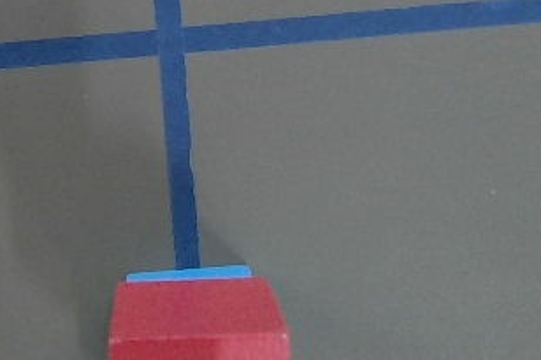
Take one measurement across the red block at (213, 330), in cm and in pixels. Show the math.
Real size ~ 5.1 cm
Edge pixels: (110, 333), (287, 329)
Size in the image = sqrt((287 - 110)**2 + (333 - 329)**2) = 177 px
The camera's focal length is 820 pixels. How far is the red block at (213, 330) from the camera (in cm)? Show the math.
Distance = focal length * real size / size in the image = 820 * 5.1 / 177 = 23.6 cm
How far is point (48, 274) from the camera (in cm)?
32.2
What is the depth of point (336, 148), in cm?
31.7
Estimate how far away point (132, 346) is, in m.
0.23
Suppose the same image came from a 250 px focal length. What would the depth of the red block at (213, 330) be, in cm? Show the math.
Distance = focal length * real size / size in the image = 250 * 5.1 / 177 = 7.2 cm
